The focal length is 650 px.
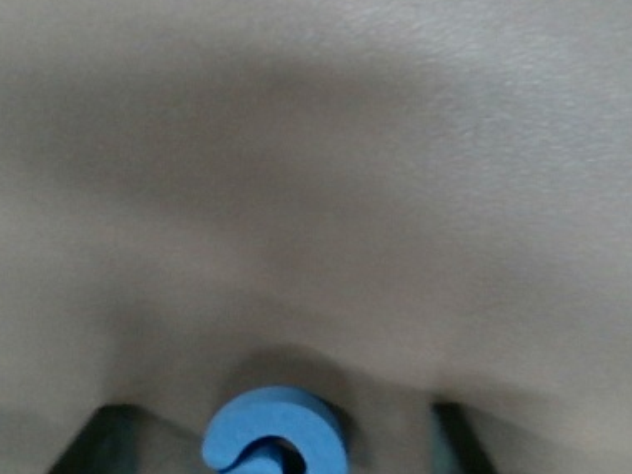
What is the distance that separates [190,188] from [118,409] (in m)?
0.056

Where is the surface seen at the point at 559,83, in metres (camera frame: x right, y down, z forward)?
(0.051, -0.032, 0.131)

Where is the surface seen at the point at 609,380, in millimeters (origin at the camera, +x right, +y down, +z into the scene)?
(66, 32, 145)

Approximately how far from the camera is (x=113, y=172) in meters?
0.138

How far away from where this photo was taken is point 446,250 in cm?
14.0

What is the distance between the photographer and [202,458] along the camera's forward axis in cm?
15.3

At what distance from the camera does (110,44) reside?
13.2cm

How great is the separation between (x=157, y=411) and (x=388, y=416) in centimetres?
5.3

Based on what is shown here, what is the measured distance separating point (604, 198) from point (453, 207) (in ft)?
0.106

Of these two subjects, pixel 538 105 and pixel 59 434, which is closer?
pixel 538 105

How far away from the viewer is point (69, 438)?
15.2 centimetres

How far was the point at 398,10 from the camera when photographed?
0.422ft

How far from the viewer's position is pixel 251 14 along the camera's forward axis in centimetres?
13.0

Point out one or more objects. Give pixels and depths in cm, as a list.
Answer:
- round blue letter (275, 456): 14.2 cm

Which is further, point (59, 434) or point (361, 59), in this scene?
point (59, 434)

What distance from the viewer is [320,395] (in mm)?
148

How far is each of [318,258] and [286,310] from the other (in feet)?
0.045
